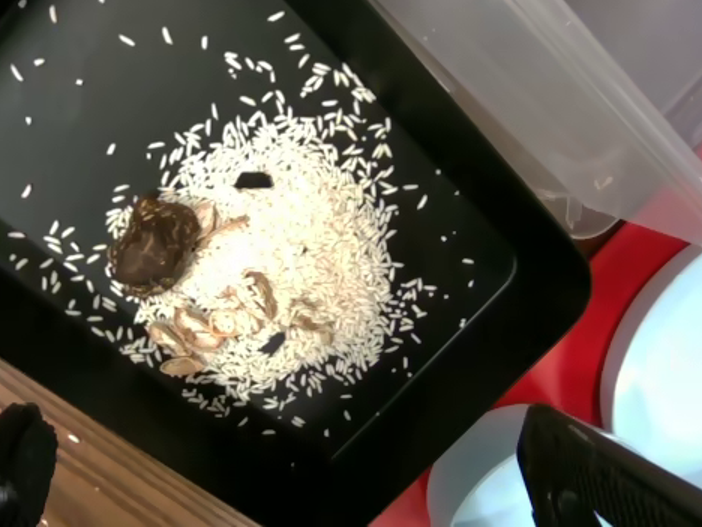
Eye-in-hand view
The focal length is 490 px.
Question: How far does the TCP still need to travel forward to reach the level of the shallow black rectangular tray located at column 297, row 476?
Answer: 0.111 meters.

